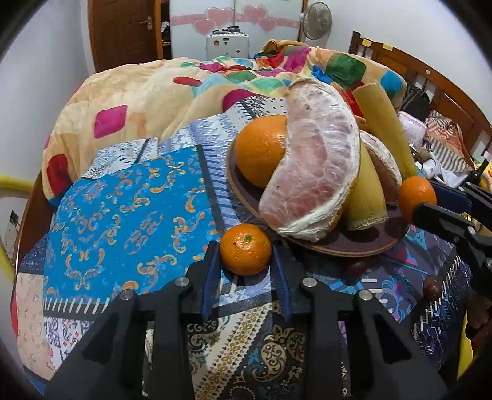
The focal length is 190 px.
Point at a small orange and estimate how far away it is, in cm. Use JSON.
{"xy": [245, 255], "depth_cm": 10.4}
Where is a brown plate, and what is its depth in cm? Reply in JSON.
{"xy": [315, 246], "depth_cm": 10.8}
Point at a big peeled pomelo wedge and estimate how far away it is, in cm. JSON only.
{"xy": [317, 166], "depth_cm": 10.2}
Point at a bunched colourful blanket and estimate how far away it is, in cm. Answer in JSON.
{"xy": [172, 92], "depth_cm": 36.9}
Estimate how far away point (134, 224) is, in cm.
14.0
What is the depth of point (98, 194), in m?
0.156
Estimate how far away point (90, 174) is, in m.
0.241
